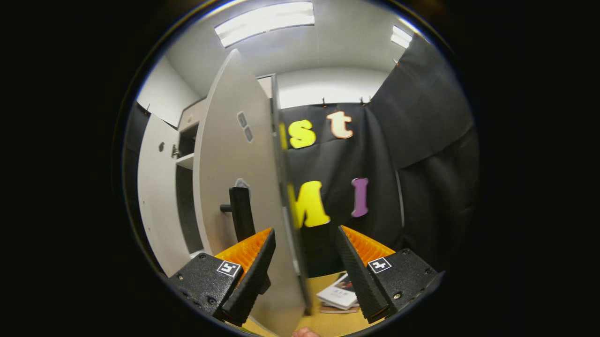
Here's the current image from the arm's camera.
the depth at the spot at pixel (287, 129)? Answer in a sentence.
The depth is 1.032 meters.

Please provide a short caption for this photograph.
Robotic gripper facing an open cabinet door

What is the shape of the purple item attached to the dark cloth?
A capital letter I

Give me the depth of the spot at pixel (313, 185). Tell me briefly.
Depth: 0.896 meters.

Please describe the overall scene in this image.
A fisheye view shows a two-jawed gripper with orange inner surfaces and black-and-white markers in front of an open grey door with a black handle. Behind the door, a black cloth backdrop displays yellow, pale and purple letters, and printed materials lie on a wooden-coloured surface below. Bright rectangular lights are visible on the ceiling, and part of a white cabinet stands to the left.

